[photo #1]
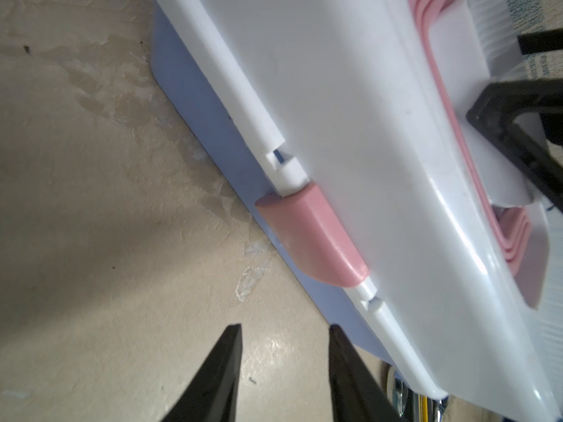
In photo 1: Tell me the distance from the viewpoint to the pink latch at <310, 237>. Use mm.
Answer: 98 millimeters.
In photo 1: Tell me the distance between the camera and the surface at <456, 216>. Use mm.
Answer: 72 millimeters.
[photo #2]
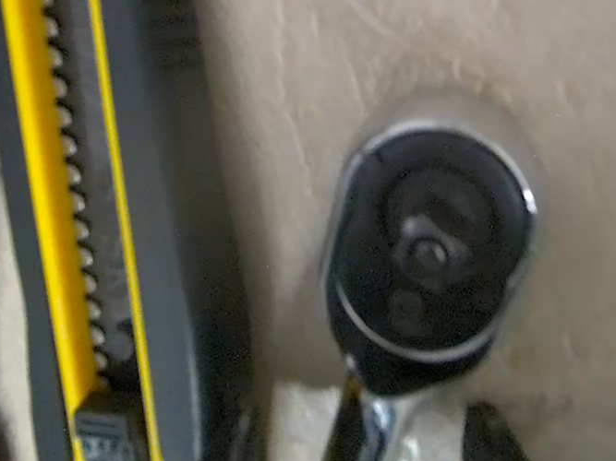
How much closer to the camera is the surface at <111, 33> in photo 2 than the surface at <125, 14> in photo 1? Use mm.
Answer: 54 millimeters.
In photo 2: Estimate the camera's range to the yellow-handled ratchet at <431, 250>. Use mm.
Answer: 79 millimeters.
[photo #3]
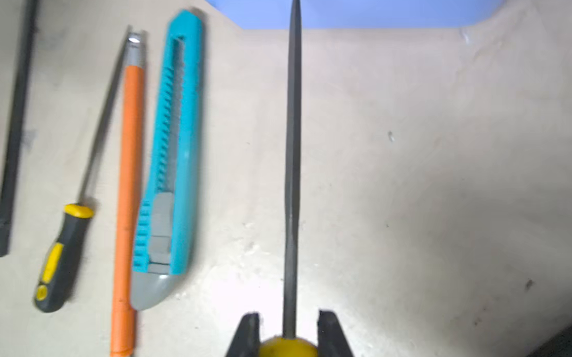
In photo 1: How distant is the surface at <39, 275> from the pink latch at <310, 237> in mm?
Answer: 128 millimeters.
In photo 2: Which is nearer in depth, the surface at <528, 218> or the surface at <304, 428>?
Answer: The surface at <528, 218>.
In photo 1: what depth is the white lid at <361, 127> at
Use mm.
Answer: 68 millimeters.
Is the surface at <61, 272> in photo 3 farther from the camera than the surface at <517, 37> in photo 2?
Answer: Yes.
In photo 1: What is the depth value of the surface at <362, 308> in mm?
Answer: 110 millimeters.
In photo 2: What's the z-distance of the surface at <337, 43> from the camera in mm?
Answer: 87 millimeters.
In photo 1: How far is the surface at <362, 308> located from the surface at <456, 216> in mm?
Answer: 58 millimeters.
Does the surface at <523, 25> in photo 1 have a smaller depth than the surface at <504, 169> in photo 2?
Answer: No.
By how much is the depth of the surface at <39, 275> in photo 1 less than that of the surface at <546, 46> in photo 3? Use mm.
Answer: 27 millimeters.
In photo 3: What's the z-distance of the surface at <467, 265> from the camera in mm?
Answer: 149 millimeters.
